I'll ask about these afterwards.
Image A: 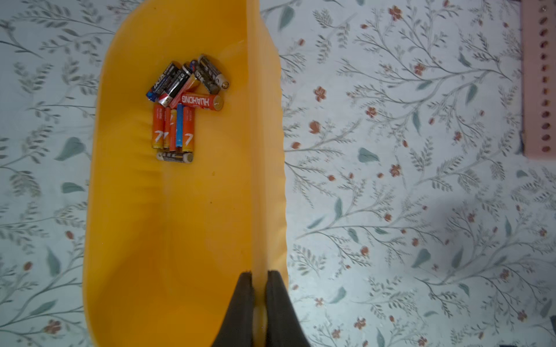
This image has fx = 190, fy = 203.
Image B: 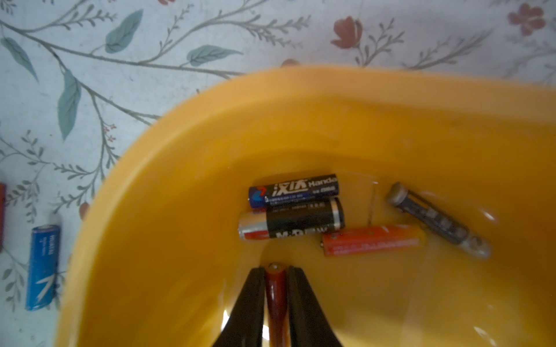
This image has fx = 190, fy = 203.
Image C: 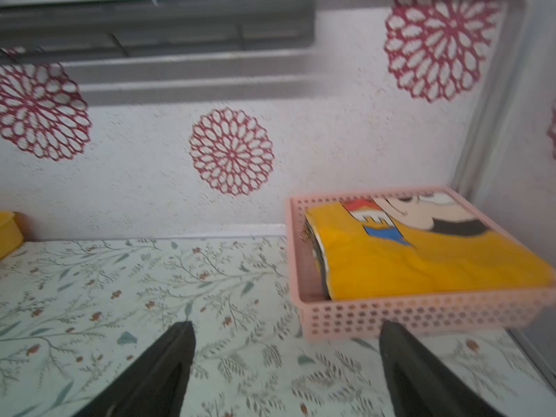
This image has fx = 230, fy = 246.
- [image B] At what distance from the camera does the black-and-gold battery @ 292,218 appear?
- 9.0 centimetres from the camera.
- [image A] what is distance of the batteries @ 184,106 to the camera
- That's 21.2 centimetres.
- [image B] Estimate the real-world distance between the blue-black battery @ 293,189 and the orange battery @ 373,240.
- Approximately 4.2 centimetres.
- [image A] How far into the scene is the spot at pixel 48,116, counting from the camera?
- Close to 20.2 centimetres.
